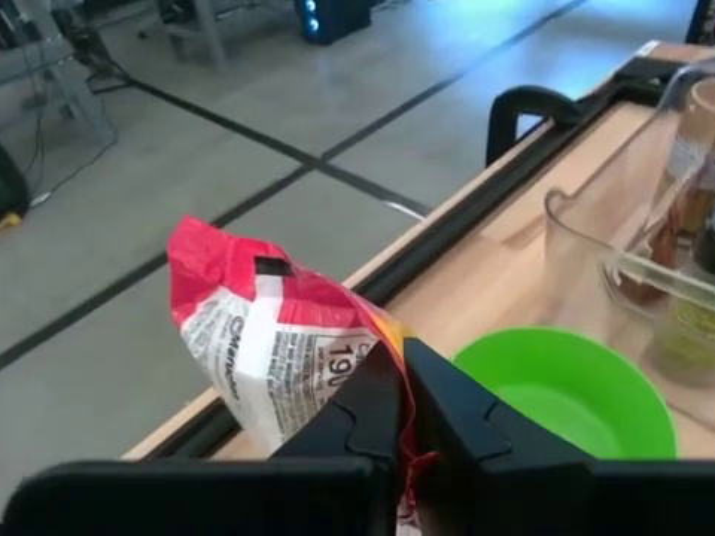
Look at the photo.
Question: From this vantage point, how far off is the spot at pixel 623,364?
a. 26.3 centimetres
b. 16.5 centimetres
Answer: a

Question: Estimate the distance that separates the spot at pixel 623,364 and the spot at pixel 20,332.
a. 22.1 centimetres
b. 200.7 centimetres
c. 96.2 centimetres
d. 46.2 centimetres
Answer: b

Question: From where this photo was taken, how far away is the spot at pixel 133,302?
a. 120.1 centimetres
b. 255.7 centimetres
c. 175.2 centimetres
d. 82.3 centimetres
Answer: c

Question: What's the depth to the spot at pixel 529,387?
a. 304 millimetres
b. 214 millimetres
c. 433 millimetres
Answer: a

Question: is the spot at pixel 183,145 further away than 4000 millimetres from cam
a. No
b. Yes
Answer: a

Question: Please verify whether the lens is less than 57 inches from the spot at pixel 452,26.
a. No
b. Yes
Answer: a

